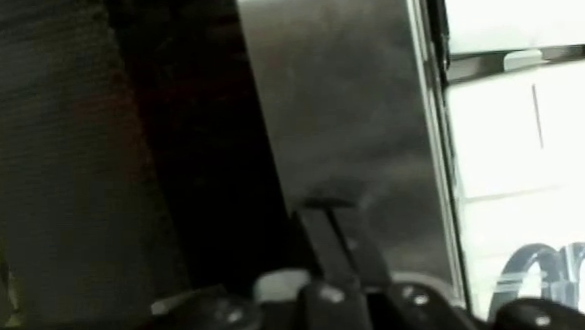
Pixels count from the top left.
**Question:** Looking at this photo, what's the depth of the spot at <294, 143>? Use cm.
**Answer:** It's roughly 17.2 centimetres from the lens.

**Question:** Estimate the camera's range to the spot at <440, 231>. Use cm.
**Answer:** The spot at <440, 231> sits about 17.4 centimetres away.

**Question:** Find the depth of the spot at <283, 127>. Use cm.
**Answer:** I'd say 17.1 centimetres.

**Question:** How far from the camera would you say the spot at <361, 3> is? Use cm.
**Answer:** Depth: 16.0 centimetres.

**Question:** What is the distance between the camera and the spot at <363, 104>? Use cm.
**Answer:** Maybe 16.7 centimetres.

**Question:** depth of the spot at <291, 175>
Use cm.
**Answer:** That's 17.5 centimetres.

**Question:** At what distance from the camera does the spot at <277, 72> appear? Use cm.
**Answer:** Somewhere near 16.7 centimetres.

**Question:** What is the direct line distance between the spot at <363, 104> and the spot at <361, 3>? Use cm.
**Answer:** About 2.2 centimetres apart.

